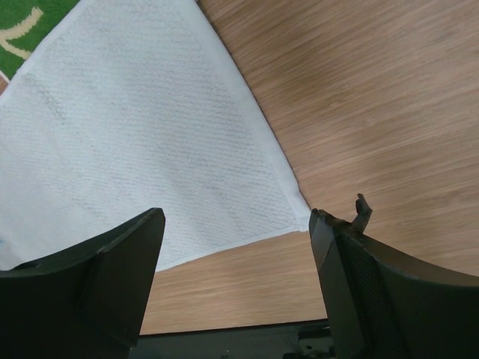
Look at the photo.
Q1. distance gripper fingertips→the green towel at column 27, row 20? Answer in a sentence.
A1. It's 0.231 m.

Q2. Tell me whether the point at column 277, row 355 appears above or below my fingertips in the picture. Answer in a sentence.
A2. In the picture, the point at column 277, row 355 is below the fingertips.

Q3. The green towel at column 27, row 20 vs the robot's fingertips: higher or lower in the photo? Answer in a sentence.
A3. The green towel at column 27, row 20 is higher in the photo.

